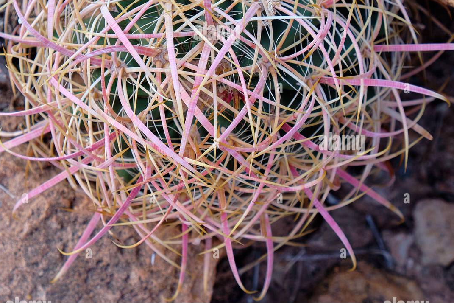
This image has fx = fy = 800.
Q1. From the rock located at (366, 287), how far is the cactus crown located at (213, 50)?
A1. About 19.4 centimeters, straight-line.

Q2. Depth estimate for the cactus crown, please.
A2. The depth is 33.2 centimeters.

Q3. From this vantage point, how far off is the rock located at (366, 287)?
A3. Maybe 44.7 centimeters.

